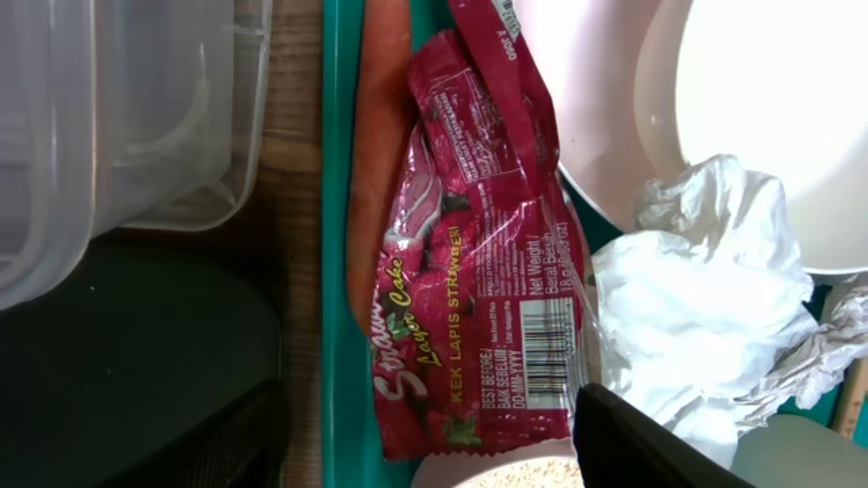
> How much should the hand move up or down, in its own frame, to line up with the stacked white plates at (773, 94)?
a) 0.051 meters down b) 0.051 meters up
b) 0.051 meters up
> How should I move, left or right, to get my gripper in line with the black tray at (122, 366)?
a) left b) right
a) left
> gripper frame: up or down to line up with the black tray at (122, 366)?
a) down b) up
a) down
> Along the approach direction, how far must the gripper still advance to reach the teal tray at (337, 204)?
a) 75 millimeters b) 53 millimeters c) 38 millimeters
a) 75 millimeters
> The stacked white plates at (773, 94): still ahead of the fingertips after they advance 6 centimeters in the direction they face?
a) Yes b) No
a) Yes
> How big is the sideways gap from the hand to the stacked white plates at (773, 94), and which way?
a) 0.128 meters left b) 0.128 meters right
b) 0.128 meters right
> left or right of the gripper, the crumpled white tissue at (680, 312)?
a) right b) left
a) right
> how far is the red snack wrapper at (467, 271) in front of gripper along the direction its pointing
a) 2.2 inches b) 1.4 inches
a) 2.2 inches
